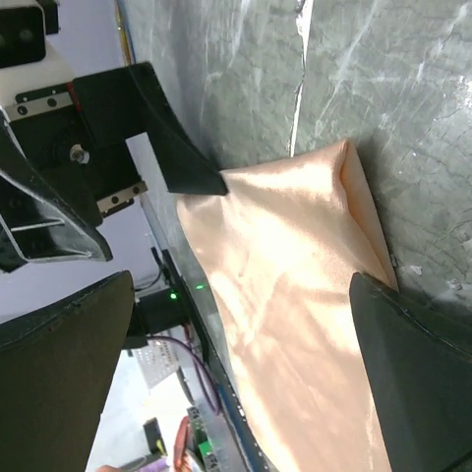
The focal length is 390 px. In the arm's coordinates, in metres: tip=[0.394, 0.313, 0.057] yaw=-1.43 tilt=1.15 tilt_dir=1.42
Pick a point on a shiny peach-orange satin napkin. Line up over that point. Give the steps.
Shiny peach-orange satin napkin: at (280, 245)
Where the gripper would land: (328, 254)
Error right in the image: about -0.042 m
Error up in the image: about -0.023 m (as if seen from straight overhead; perspective puts the point's pixel above the landing spot)
Image right, in the arm's axes = (cos(yaw), sin(yaw)) = (cos(-1.43), sin(-1.43)) = (0.140, -0.990)
Image up, in the arm's axes = (-sin(yaw), cos(yaw)) = (0.990, 0.140)
Move = error right * image right + error up * image up = -0.042 * (0.140, -0.990) + (-0.023) * (0.990, 0.140) = (-0.029, 0.038) m
New position = tip + move = (0.394, 0.313) + (-0.029, 0.038) = (0.365, 0.351) m
Distance to move = sqrt((-0.029)^2 + 0.038^2) = 0.048 m
Lined up to begin with (within 0.02 m)? 0.048 >= 0.02, so no
